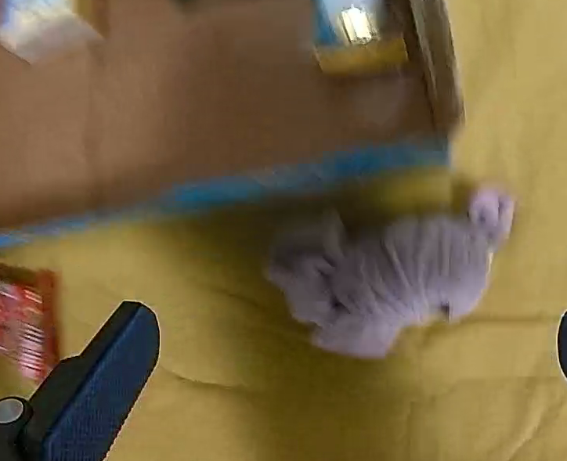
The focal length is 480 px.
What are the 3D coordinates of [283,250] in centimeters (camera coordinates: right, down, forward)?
(0.0, 0.8, 21.0)

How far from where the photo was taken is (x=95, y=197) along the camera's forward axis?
0.916ft

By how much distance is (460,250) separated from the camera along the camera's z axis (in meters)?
0.192

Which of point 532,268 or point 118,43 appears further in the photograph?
point 118,43

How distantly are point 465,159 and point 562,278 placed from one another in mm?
77

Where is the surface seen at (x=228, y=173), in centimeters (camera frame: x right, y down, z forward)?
(-2.9, -2.9, 25.4)

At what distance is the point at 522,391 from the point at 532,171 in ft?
0.365

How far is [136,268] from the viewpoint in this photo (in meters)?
0.275

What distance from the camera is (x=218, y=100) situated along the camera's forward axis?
25.6 cm

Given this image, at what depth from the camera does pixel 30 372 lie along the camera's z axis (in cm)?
27.6

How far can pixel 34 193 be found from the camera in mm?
296

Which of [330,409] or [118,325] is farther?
[330,409]

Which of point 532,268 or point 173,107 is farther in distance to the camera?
point 173,107

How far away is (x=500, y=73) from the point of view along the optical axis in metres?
0.217

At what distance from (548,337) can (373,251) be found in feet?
0.336

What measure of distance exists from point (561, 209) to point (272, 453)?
7.87 inches

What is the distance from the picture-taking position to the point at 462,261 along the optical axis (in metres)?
0.192
